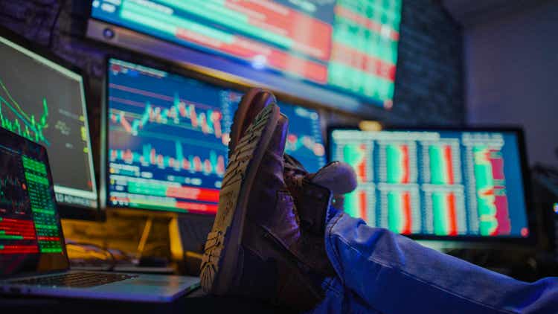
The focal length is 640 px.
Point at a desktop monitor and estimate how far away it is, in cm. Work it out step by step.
Position in the image: (179, 138)
Edges: (106, 138), (322, 141)
Apparent span = √((322 - 106)² + (141 - 138)²) = 216 px
True span ≈ 50.3 cm
Distance = focal length · true span / apparent span = 640 · 50.3 / 216 = 149.0 cm
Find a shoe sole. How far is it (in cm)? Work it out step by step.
Position in the image: (236, 204)
Edges: (209, 292), (265, 107)
Apparent span = √((265 - 209)² + (292 - 107)²) = 193 px
True span ≈ 29.1 cm
Distance = focal length · true span / apparent span = 640 · 29.1 / 193 = 96.5 cm
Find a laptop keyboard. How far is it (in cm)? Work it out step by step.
Position in the image: (75, 280)
Edges: (11, 283), (135, 277)
Apparent span = √((135 - 11)² + (283 - 277)²) = 124 px
True span ≈ 17.9 cm
Distance = focal length · true span / apparent span = 640 · 17.9 / 124 = 92.4 cm
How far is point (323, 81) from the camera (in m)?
1.991
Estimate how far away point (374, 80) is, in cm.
215.6
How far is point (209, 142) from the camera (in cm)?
155.8
